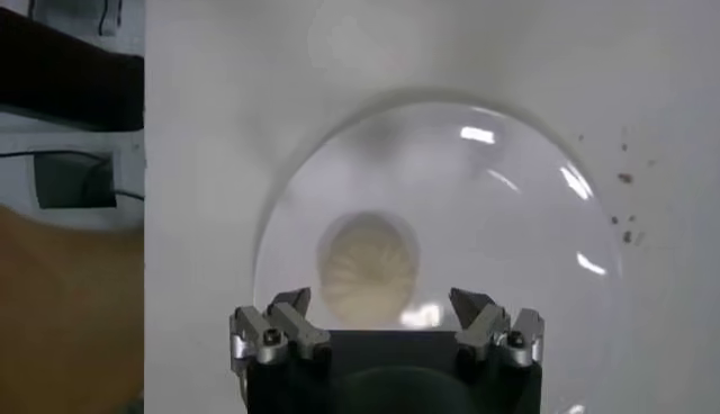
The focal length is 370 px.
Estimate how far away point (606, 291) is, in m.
0.330
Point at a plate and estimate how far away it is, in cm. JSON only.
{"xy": [528, 281], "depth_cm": 34.0}
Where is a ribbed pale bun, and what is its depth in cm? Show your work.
Pixel: (368, 259)
Edge pixels: (318, 270), (417, 270)
Size in the image = 417 - 318 = 99 px
Physical size ≈ 8.9 cm
Distance from the camera = focal length × physical size / size in the image = 370 × 8.9 / 99 = 33.3 cm
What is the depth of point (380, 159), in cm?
32.4
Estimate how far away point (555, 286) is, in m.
0.339
